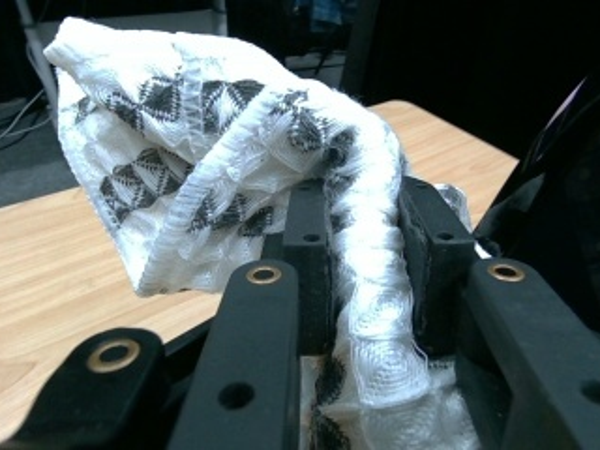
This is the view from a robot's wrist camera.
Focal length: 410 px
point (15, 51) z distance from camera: 169.8 centimeters.
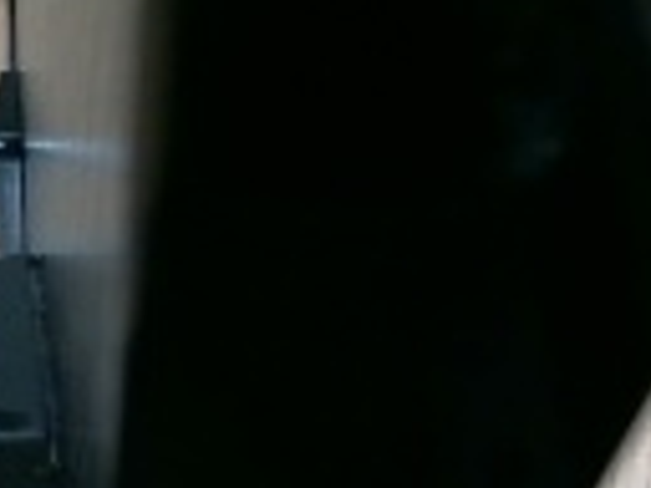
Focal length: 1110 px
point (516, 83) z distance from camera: 4.5 centimeters.
